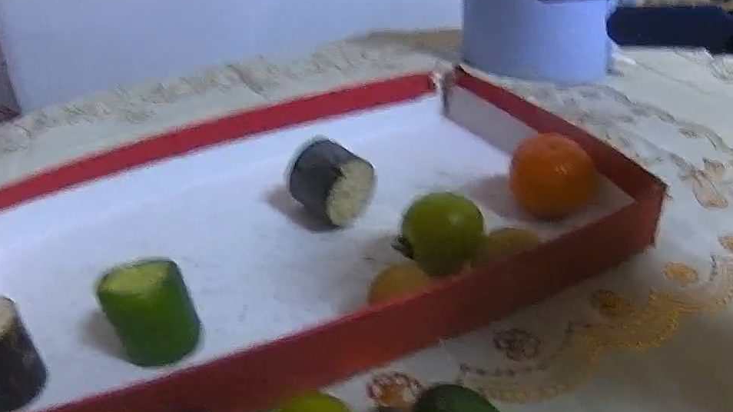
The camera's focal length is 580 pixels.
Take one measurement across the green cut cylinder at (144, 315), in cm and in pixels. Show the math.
Real size ~ 3.1 cm
Edges: (113, 327), (191, 297)
Size in pixels = sqrt((191 - 113)**2 + (327 - 297)**2) = 84 px
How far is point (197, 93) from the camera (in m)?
0.51
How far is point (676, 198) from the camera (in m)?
0.28
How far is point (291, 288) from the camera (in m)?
0.24
